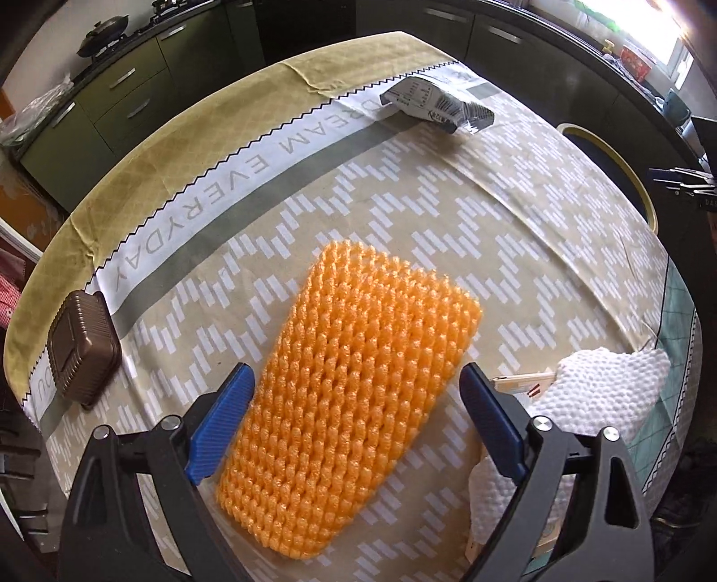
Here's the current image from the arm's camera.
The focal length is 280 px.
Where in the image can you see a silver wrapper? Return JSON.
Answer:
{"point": [437, 104]}
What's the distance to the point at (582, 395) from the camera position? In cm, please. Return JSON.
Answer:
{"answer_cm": 8.2}
